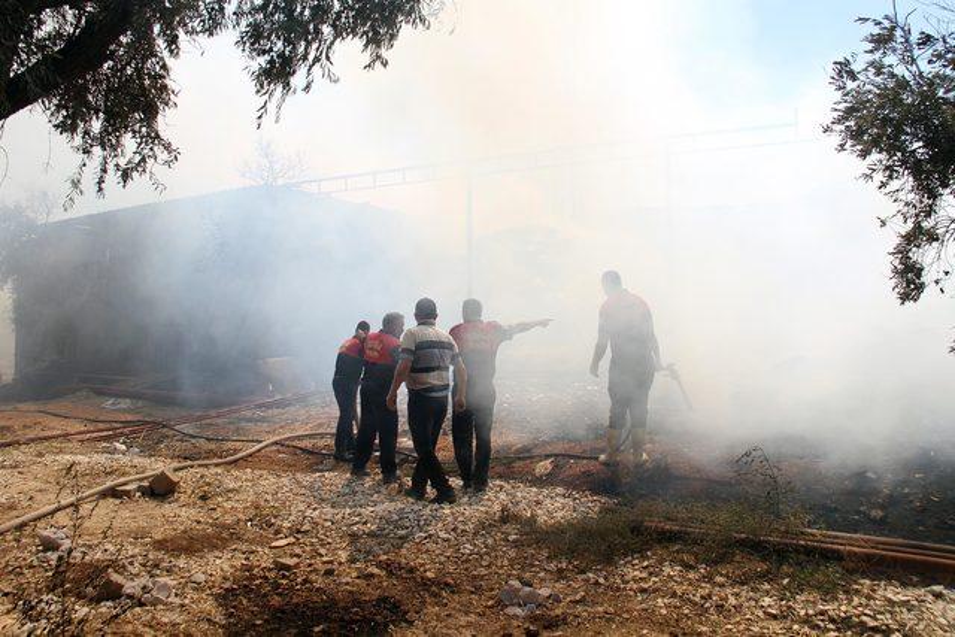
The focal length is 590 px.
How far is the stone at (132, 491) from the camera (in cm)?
540.2
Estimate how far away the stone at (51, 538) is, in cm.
408.8
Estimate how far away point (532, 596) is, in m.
3.54
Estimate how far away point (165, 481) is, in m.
5.51
